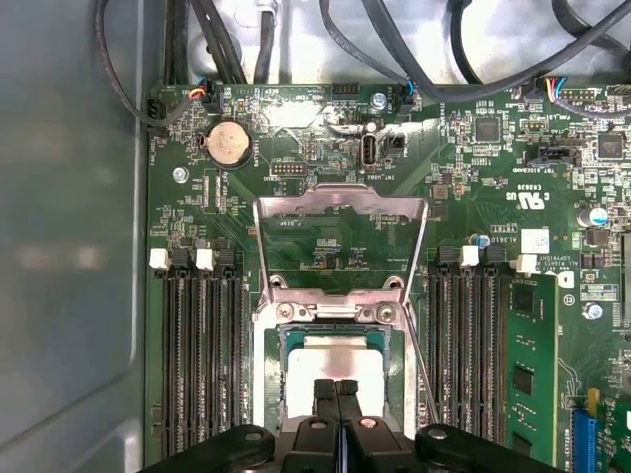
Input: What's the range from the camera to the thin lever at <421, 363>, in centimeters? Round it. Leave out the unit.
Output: 18
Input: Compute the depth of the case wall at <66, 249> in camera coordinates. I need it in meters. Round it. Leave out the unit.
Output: 0.13
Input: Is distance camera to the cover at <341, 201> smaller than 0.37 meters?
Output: yes
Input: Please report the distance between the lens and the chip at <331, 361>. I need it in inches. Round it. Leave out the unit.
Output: 7
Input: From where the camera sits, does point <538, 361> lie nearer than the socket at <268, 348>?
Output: yes
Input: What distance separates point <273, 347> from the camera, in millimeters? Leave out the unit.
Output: 184
